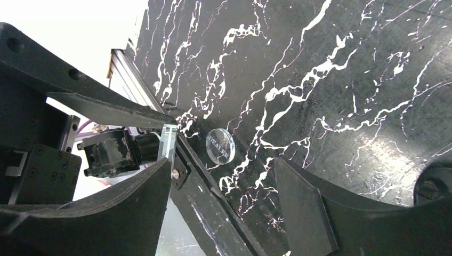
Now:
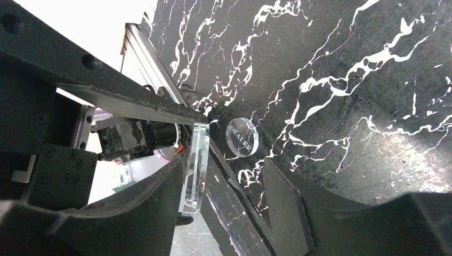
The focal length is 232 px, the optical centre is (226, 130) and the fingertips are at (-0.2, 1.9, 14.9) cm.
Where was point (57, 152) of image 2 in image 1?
[46, 152]
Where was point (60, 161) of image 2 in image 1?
[48, 160]
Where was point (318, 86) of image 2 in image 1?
[280, 95]
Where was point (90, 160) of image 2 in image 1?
[75, 162]
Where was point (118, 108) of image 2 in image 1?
[98, 114]
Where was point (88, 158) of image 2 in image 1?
[73, 160]
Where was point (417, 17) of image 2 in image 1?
[347, 34]
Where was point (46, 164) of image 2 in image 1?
[36, 161]
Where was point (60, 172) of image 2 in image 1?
[48, 169]
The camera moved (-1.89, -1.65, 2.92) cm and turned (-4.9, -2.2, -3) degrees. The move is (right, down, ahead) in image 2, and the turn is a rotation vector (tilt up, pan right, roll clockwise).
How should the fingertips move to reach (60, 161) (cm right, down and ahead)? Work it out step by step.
Same point in image 1: (48, 160)
Lens distortion: small
Without the rotation = (48, 160) rotated by (4.9, 2.2, 3) degrees = (62, 131)
Shift in y = 131 - 161 = -30 px
Pixels from centre = 131 - 130 = 1 px
Depth = (focal length * move down - pixels from centre * move ahead) / shift = (232 * (-1.65) - 1 * 2.92) / (-30) = (-382.8 - 2.92) / (-30) = -385.72 / (-30) = 12.9 cm
Right of the camera: about -9.4 cm
Down from the camera: about 1.7 cm
From the fingertips = (right, down, depth) - fingertips = (-9.4, 1.7, 12.9) - (-0.2, 1.9, 14.9) = (-9.2, -0.2, -2.0) cm
Between the fingers? no
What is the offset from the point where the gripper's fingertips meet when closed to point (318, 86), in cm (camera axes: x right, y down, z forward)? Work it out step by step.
Same point in image 1: (280, 95)
Lens distortion: small
Without the rotation = (280, 95) rotated by (4.9, 2.2, 3) degrees = (293, 77)
Shift in x = 293 - 318 = -25 px
Pixels from centre = 293 - 226 = 67 px
Depth = (focal length * move right - pixels from centre * move ahead) / shift = (232 * (-1.89) - 67 * 2.92) / (-25) = (-438.48 - 195.64) / (-25) = -634.12 / (-25) = 25.4 cm
Right of the camera = (x - centre x) * depth / focal length = (318 - 226) * 25.4 / 232 = 10.1 cm
Down from the camera = (y - centre y) * depth / focal length = (86 - 130) * 25.4 / 232 = -4.8 cm
From the fingertips = (right, down, depth) - fingertips = (10.1, -4.8, 25.4) - (-0.2, 1.9, 14.9) = (10.3, -6.7, 10.5) cm
Between the fingers? no
